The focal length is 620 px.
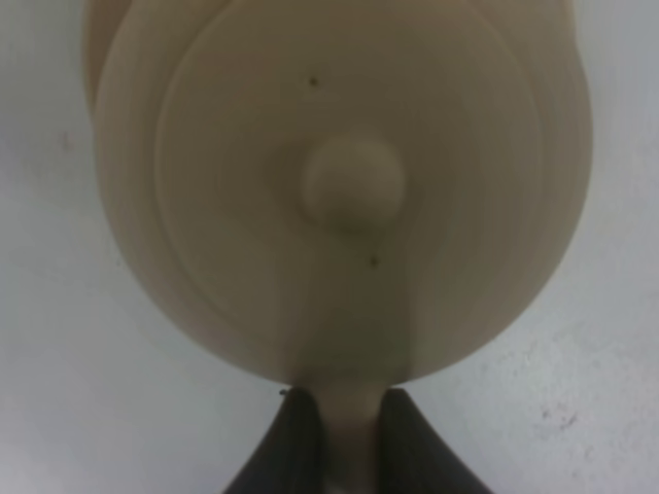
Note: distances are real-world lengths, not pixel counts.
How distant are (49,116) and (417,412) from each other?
11.9cm

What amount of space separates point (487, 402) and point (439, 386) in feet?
0.05

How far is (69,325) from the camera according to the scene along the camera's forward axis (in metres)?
0.19

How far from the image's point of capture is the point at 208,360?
0.621 ft

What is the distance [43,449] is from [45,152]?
10.2 centimetres

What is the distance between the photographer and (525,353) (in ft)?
0.61

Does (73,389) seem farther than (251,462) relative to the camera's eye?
Yes

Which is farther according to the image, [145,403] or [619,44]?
[145,403]

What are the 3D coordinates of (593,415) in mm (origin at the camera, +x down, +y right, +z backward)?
(51, 80, -195)

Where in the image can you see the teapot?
[350,185]

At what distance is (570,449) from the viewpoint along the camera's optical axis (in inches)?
7.90

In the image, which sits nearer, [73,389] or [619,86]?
[619,86]

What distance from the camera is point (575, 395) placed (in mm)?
192

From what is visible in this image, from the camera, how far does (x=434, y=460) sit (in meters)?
0.09

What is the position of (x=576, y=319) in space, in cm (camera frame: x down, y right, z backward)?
(2.0, 6.9, -18.1)

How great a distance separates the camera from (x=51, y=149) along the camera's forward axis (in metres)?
0.16

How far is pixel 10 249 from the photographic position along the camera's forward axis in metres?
0.18

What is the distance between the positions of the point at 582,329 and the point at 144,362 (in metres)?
0.13
